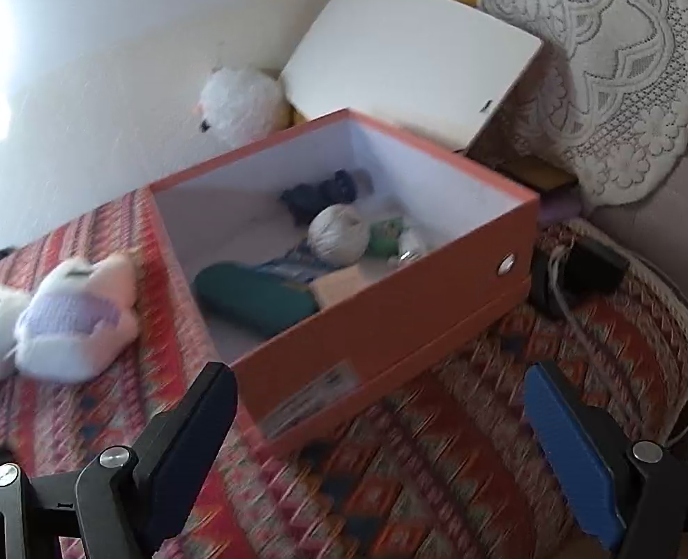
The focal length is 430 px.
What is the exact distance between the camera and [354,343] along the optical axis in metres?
0.334

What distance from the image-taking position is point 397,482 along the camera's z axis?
1.089 ft

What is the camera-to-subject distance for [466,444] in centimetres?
34.8

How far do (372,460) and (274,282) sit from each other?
0.739 ft

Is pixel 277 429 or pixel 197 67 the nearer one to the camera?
pixel 277 429

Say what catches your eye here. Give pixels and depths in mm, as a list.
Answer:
- white fluffy ball (241, 105): 809 mm
- orange box (363, 339): 338 mm
- lilac-and-white plush toy (77, 325): 419 mm
- dark green case (251, 297): 468 mm

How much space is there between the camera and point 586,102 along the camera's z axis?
0.475 metres

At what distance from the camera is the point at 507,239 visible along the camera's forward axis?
1.214 ft

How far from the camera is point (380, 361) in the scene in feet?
1.197

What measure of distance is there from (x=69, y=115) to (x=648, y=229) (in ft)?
3.587

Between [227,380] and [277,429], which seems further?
[277,429]

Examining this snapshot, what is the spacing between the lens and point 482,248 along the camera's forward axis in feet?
1.166

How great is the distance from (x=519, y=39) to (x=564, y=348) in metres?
0.413

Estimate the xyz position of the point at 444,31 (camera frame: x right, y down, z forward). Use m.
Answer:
(0.151, -0.388, 0.578)

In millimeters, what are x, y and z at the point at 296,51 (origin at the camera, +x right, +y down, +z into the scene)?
(-114, -498, 849)

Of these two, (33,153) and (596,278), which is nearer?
(596,278)

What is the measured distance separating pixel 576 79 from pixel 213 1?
0.740 m

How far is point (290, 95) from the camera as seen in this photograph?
836 millimetres
